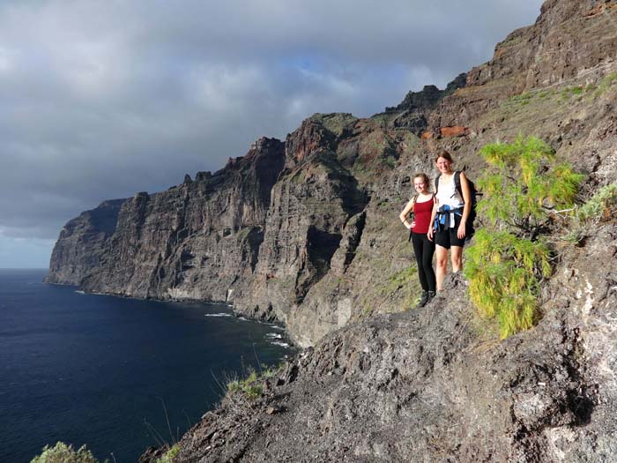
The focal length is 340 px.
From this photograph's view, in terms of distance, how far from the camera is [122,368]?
64875 mm

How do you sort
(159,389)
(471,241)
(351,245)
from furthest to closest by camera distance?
(351,245) > (159,389) > (471,241)

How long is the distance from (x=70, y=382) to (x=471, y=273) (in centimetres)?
7182

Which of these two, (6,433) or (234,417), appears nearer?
(234,417)

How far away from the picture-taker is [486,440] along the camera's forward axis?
180 inches

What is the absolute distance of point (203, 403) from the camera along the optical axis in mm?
48469

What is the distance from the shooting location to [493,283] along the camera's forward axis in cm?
537

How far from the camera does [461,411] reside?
525 cm

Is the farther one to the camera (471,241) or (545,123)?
(545,123)

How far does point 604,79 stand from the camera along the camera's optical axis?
3139 centimetres

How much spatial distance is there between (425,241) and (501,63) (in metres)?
73.4

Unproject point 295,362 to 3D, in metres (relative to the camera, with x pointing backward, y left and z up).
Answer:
(-10.33, 0.38, -3.92)

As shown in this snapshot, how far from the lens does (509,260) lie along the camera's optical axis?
18.0 feet

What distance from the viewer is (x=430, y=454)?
16.8 ft

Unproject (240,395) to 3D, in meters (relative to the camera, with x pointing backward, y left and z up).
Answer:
(-9.80, 1.95, -4.68)

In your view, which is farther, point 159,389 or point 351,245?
point 351,245

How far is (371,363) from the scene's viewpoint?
7.67m

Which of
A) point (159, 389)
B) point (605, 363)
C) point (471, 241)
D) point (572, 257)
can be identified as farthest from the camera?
point (159, 389)

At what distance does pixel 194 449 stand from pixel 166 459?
915 millimetres

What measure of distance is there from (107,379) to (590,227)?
70.9 metres

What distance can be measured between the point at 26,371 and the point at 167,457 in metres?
75.5

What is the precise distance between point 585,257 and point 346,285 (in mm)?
66967

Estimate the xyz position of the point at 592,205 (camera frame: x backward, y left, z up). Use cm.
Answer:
(-512, -423, 39)
